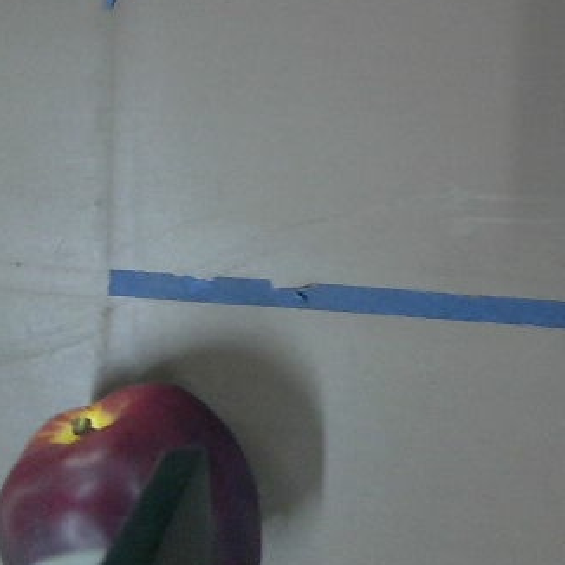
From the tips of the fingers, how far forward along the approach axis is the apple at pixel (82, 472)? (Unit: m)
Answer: It's 0.080 m.
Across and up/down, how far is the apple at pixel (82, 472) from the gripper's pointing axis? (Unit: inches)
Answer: The sideways and vertical offset from the gripper's axis to the apple at pixel (82, 472) is 4.2 in to the left and 1.7 in down.
